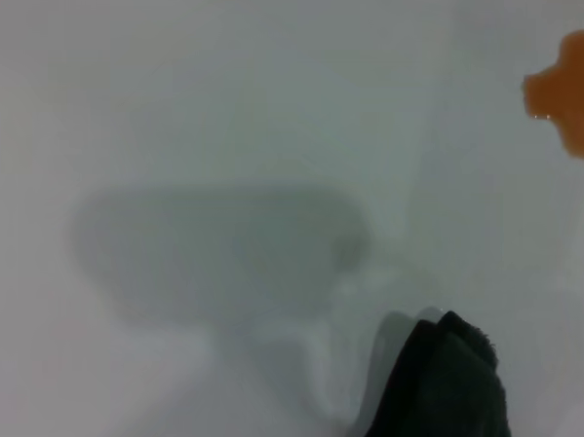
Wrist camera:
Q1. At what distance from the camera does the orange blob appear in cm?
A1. 23.1

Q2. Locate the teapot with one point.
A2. No teapot in view.

